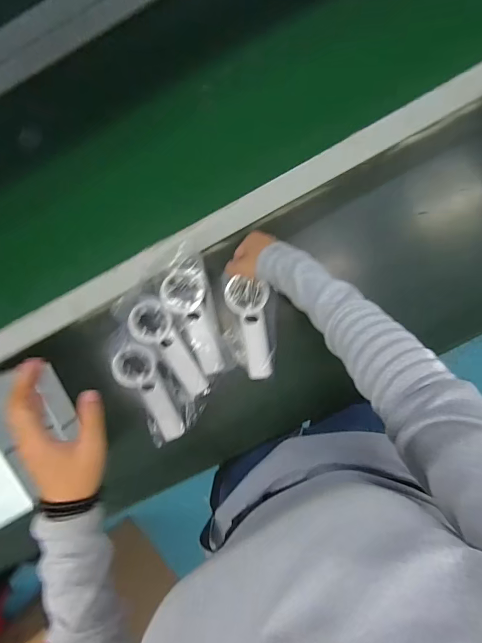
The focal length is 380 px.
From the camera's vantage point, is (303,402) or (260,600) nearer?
(260,600)

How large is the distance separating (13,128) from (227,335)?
0.449m

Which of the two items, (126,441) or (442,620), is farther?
(126,441)

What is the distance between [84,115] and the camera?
606 millimetres

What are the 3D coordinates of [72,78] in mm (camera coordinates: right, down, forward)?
(-251, -363, 579)

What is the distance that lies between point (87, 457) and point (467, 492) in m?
0.315

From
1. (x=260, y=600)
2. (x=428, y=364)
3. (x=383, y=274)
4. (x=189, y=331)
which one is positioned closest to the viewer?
(x=260, y=600)

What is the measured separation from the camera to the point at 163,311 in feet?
1.763

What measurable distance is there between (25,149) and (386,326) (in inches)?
23.61

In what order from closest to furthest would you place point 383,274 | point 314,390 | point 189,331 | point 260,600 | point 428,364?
point 260,600 → point 428,364 → point 189,331 → point 314,390 → point 383,274

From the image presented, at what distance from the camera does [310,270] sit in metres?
0.425

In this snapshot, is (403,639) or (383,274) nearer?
(403,639)

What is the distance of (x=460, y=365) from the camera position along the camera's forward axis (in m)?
1.245

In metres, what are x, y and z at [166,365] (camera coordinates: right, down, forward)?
(-0.109, 0.065, 0.568)

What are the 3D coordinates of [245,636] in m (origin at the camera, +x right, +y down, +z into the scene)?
(0.003, 0.169, 0.206)

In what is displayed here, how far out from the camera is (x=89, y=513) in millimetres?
364

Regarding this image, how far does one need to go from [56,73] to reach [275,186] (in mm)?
361

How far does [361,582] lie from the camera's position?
0.636 feet

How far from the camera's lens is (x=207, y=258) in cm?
56.8

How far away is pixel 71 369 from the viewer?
624 millimetres

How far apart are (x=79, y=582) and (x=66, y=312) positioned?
1.248 ft

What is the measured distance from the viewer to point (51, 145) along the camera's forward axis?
610 mm

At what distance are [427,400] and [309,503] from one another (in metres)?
0.121
